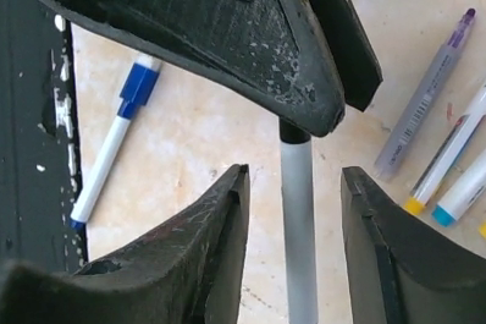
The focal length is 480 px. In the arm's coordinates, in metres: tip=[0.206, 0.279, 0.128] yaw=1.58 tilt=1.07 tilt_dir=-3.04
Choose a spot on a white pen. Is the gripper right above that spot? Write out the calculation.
White pen: at (298, 230)
Going straight down, the gripper lands at: (298, 176)
Offset right in the image ≈ 0.001 m
Offset up in the image ≈ -0.017 m
Image right, in the arm's axes = (cos(yaw), sin(yaw)) = (cos(1.58), sin(1.58)) = (-0.009, 1.000)
Image up, in the arm's axes = (-sin(yaw), cos(yaw)) = (-1.000, -0.009)
Move = offset right · image right + offset up · image up = 0.001 · (-0.009, 1.000) + (-0.017) · (-1.000, -0.009) = (0.017, 0.001) m
Target = tip + move = (0.206, 0.279) + (0.017, 0.001) = (0.223, 0.280) m
Distance to move = √(0.017² + 0.001²) = 0.017 m
Lined up (within 0.02 m)? 0.017 < 0.02, so yes
